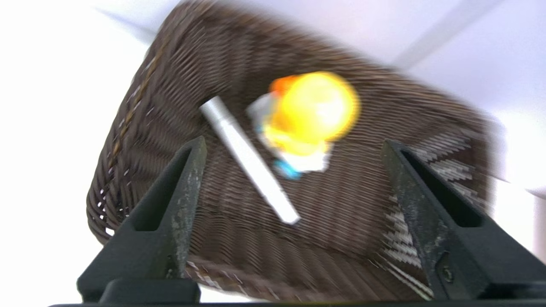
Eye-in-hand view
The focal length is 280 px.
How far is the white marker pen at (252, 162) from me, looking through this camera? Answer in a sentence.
The image puts the white marker pen at (252, 162) at a depth of 27.4 centimetres.
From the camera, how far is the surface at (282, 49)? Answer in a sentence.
The image puts the surface at (282, 49) at a depth of 24.0 centimetres.
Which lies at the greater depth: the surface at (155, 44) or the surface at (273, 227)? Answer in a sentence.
For the surface at (155, 44) versus the surface at (273, 227), the deeper object is the surface at (273, 227).
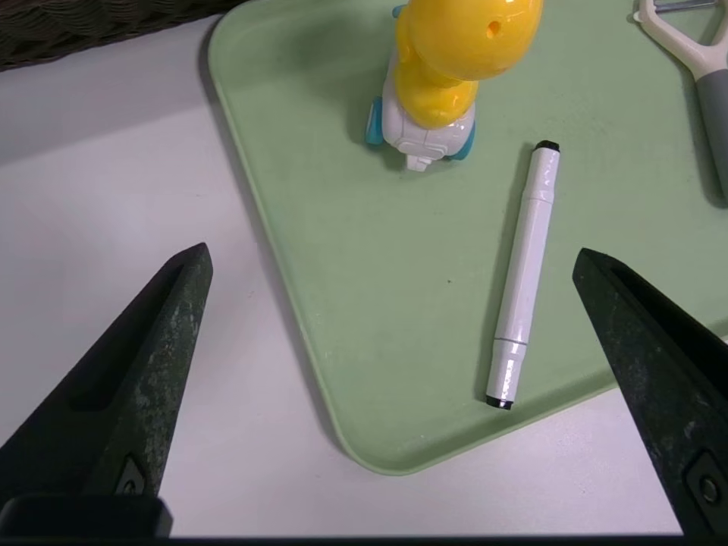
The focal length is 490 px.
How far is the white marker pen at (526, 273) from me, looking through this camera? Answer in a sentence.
The image puts the white marker pen at (526, 273) at a depth of 27.1 centimetres.
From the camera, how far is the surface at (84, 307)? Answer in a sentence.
The image puts the surface at (84, 307) at a depth of 25.3 centimetres.
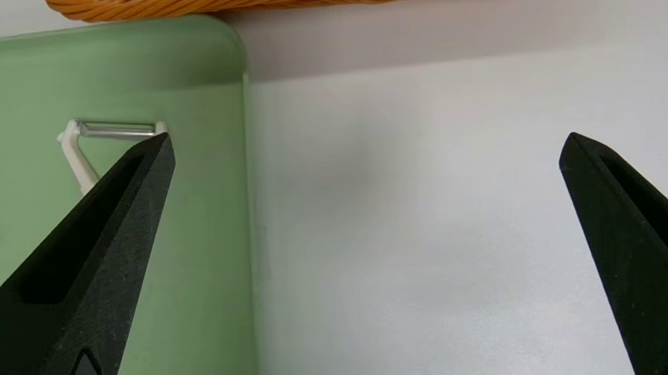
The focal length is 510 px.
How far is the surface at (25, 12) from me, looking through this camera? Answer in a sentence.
The image puts the surface at (25, 12) at a depth of 32.6 centimetres.
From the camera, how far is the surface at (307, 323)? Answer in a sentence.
The image puts the surface at (307, 323) at a depth of 28.0 centimetres.
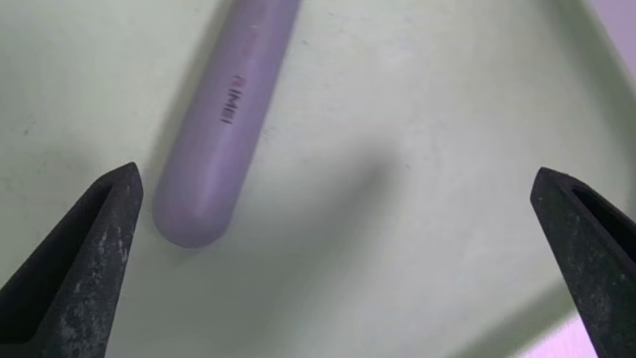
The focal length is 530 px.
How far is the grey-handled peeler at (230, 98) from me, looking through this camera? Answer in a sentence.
The image puts the grey-handled peeler at (230, 98) at a depth of 15.3 centimetres.
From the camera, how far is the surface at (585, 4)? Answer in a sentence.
The image puts the surface at (585, 4) at a depth of 18.3 centimetres.
